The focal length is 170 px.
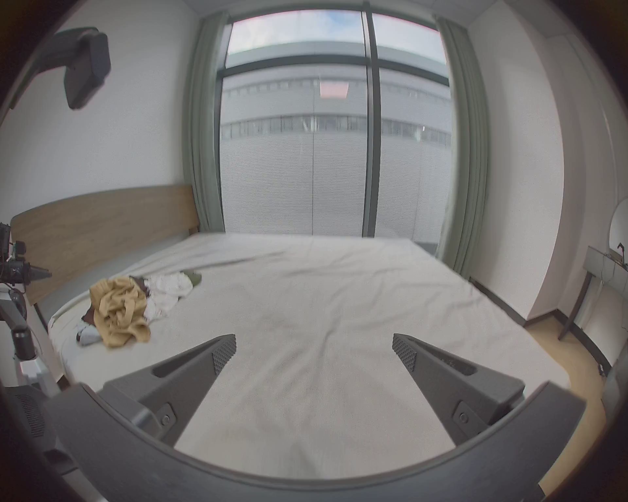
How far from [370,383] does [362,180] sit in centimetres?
146.6

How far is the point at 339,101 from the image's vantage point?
117.2cm

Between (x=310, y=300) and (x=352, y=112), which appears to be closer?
(x=310, y=300)

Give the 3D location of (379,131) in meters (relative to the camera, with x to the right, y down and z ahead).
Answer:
(0.529, -0.957, 1.124)

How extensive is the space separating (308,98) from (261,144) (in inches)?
23.46

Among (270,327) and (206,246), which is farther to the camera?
(206,246)

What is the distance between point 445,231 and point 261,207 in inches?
67.03

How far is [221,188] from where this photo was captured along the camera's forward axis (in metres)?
1.457

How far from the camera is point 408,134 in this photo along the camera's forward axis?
3.711ft

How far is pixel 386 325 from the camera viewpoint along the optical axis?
45.8 cm

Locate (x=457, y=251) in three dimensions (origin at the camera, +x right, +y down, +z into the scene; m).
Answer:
(1.343, 0.002, 1.291)

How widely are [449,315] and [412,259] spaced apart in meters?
0.516

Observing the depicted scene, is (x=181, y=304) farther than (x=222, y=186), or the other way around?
(x=222, y=186)

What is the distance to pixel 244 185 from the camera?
144.4cm

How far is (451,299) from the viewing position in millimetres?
556

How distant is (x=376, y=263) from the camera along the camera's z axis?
2.926ft

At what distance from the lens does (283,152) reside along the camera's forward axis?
134.9cm

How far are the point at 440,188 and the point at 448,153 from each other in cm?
33.5

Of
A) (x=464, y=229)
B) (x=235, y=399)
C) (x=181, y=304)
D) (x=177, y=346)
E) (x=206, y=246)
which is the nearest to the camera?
(x=235, y=399)

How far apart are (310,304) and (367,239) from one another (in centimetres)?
90.8

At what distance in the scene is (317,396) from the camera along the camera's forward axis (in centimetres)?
27.5

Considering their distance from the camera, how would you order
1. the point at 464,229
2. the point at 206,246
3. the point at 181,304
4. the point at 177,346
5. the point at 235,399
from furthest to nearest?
the point at 464,229, the point at 206,246, the point at 181,304, the point at 177,346, the point at 235,399

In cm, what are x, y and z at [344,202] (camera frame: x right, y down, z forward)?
(28.1, -43.5, 147.1)
